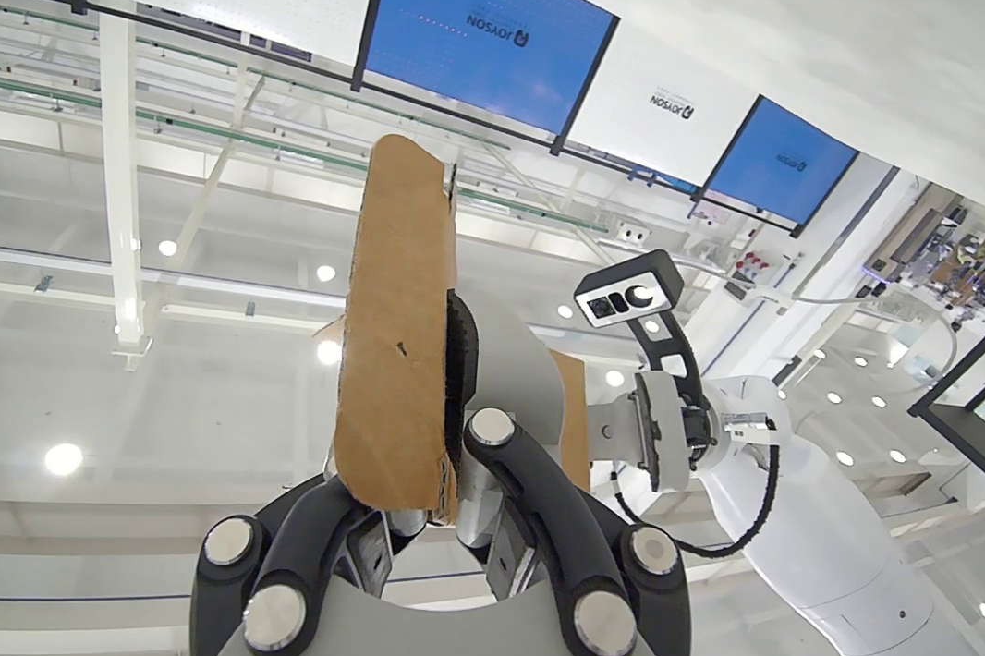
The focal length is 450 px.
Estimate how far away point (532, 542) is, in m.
0.074
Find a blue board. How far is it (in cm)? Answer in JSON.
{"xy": [466, 25], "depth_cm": 210.6}
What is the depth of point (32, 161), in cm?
403.5
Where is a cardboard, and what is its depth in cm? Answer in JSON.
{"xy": [387, 442], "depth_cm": 8.1}
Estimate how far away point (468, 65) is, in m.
2.242
